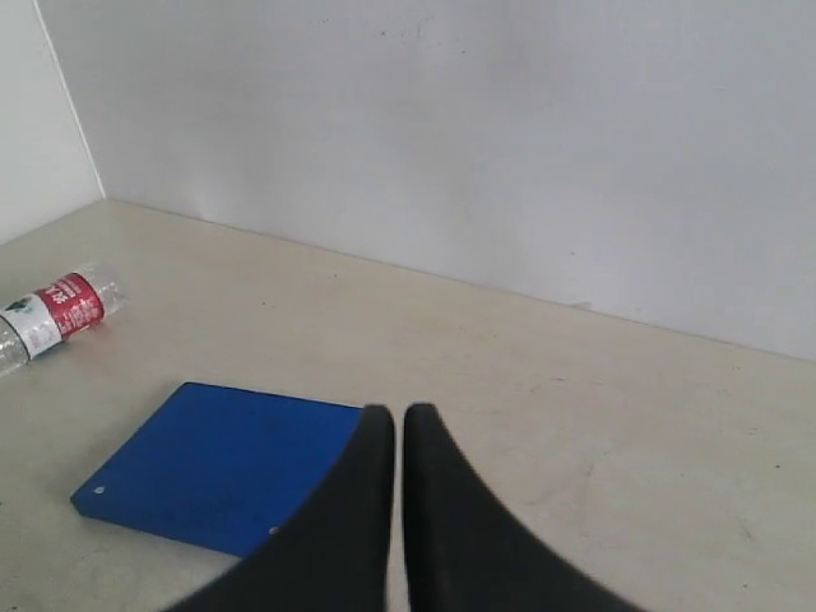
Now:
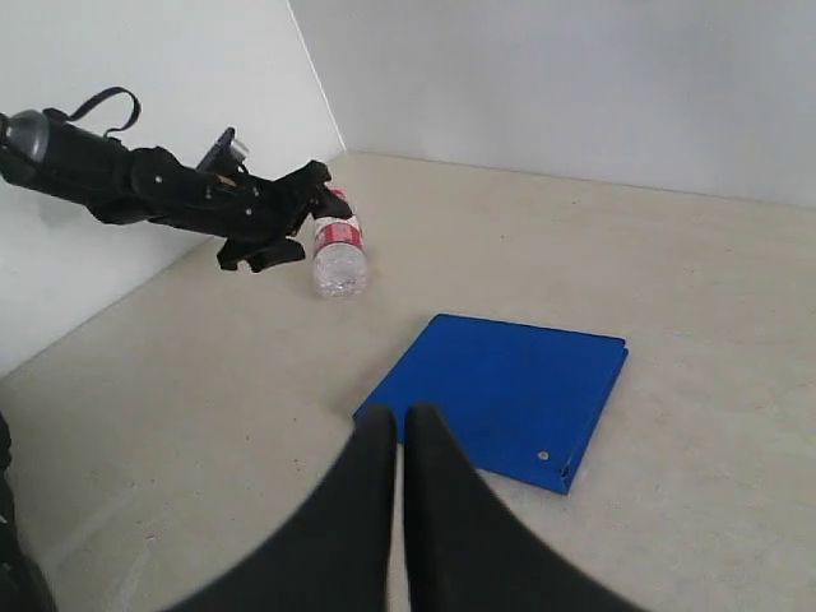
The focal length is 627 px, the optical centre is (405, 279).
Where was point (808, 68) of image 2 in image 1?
[524, 181]
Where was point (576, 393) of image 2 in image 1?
[318, 465]
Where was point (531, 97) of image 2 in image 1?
[300, 171]
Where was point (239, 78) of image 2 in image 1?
out of view
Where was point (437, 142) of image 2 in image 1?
[206, 201]
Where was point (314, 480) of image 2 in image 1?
[14, 576]
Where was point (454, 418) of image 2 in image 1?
[189, 497]
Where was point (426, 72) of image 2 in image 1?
[197, 130]
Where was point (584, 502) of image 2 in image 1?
hidden
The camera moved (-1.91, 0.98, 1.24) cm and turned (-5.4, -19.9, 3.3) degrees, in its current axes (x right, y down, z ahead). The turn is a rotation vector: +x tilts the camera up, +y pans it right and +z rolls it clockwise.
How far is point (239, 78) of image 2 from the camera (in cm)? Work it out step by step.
Same point in image 1: out of view, so can't triangulate
Depth by eye: about 97.0 cm
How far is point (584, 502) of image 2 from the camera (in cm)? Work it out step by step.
Same point in image 1: hidden, so can't triangulate
Depth by eye: about 43.5 cm
